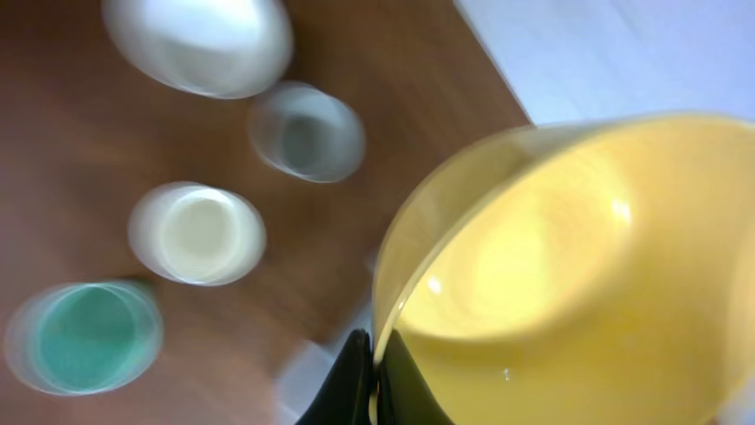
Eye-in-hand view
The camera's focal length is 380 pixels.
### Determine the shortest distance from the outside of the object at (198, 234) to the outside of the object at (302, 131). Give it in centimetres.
4.5

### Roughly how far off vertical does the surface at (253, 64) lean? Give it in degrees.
89

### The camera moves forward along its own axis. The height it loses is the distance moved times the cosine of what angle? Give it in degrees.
24

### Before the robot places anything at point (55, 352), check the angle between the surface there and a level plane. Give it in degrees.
66

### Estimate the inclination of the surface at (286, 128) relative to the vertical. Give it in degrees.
89

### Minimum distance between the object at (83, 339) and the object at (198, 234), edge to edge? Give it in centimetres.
1.5

